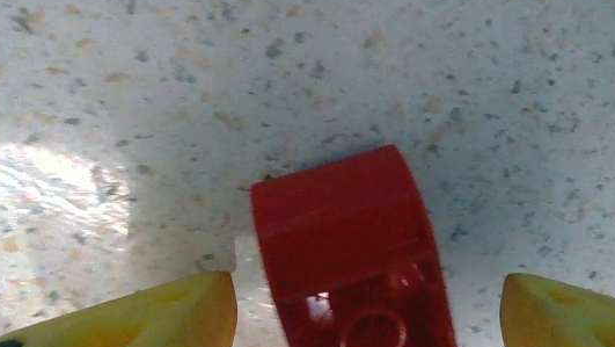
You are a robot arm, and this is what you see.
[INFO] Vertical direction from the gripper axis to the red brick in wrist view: up
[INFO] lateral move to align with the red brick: left by 0.002 m
